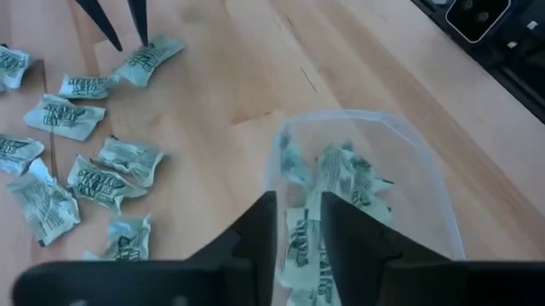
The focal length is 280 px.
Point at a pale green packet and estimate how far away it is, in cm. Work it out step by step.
Location: (134, 158)
Opposite edges: (122, 171), (137, 142)
Size in pixels = √((137 − 122)² + (171 − 142)²) = 33 px
Real size ≈ 2.4 cm
Distance = focal length × real size / size in pixels = 280 × 2.4 / 33 = 20.4 cm
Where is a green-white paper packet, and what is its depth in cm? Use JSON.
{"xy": [48, 204], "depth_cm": 18.4}
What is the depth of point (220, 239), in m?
0.068
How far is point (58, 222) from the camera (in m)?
0.180
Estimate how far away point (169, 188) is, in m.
0.195
